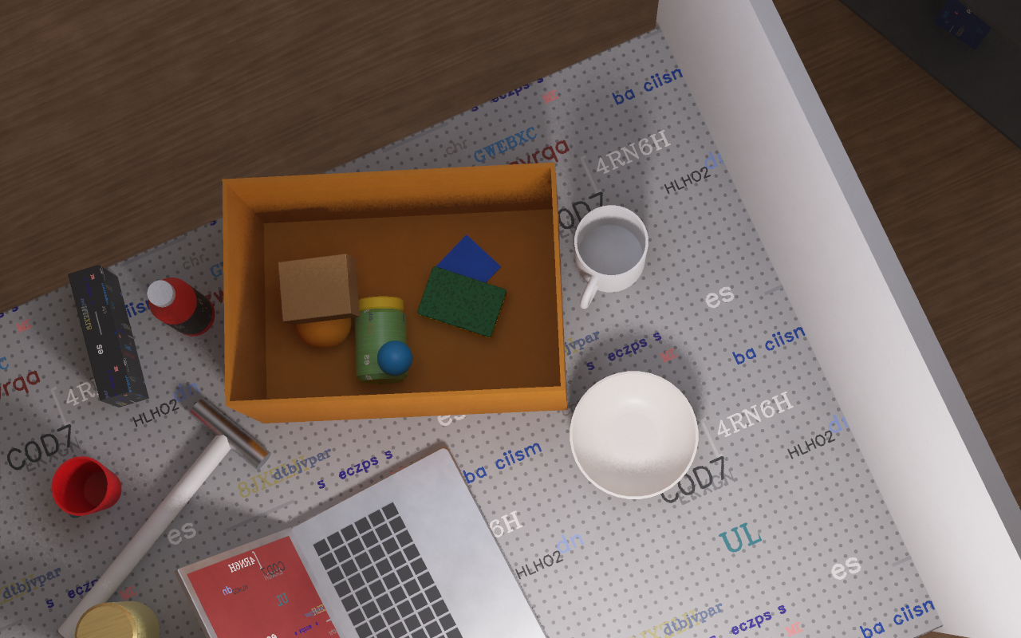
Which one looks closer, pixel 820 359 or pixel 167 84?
pixel 820 359

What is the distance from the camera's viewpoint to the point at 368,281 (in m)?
2.053

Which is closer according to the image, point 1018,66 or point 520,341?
point 520,341

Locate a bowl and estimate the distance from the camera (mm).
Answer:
(633, 435), 2007 mm

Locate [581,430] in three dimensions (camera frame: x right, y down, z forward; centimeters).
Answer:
(8.6, 13.6, 198.9)

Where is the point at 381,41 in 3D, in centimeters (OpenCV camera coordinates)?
(-22.0, -47.4, 278.3)

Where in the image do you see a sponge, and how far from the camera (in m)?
(462, 303), 2.010 m

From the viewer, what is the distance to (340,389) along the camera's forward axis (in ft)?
6.670

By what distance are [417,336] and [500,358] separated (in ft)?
0.354

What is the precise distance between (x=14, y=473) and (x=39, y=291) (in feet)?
2.506

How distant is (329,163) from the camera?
275.4cm

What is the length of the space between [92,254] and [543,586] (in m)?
1.152

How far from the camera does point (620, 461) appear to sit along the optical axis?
200.2 centimetres

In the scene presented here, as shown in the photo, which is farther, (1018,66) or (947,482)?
(1018,66)

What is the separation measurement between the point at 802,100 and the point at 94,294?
91.1 centimetres

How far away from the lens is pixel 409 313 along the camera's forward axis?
2.044 metres

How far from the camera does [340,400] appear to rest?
181.3 cm

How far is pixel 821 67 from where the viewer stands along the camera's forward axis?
2.741 meters

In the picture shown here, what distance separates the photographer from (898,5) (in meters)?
2.740
